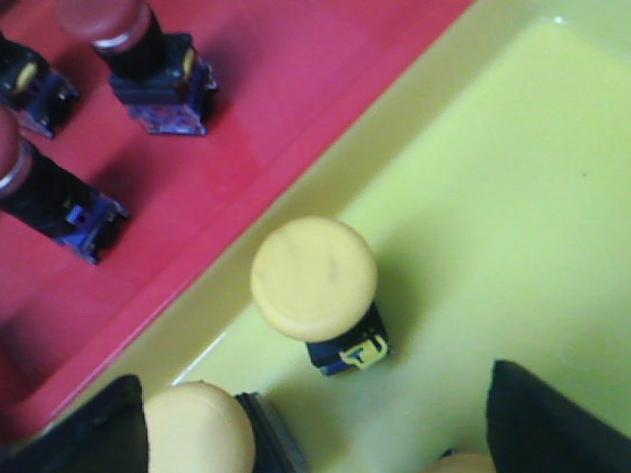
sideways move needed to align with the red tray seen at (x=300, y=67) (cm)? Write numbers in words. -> one centimetre left
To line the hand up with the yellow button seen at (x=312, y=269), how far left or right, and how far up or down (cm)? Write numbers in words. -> zero centimetres left, one centimetre up
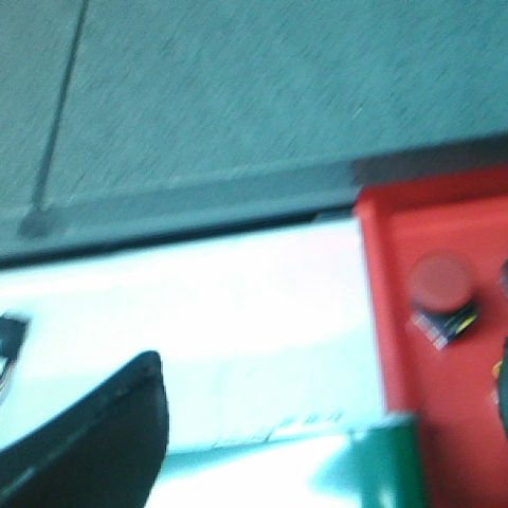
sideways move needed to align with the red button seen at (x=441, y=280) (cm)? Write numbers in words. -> six centimetres right
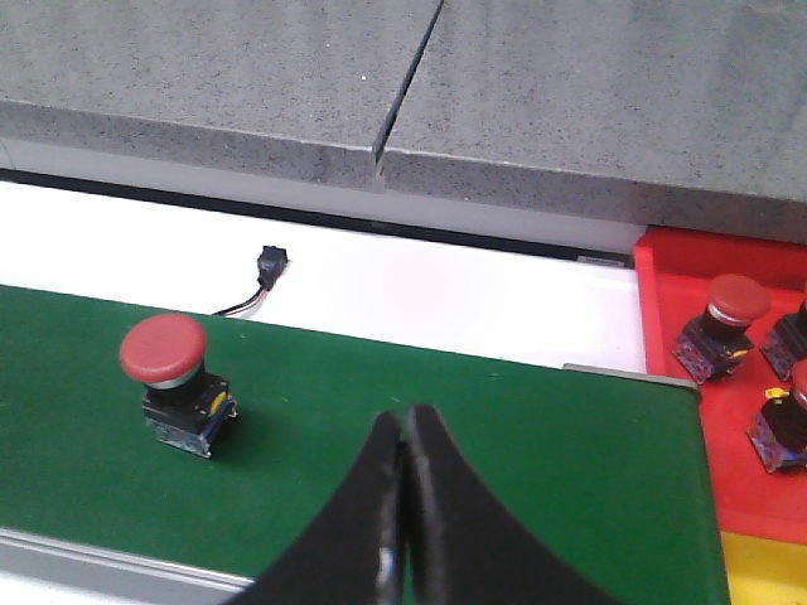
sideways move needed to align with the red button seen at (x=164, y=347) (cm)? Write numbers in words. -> eleven centimetres left
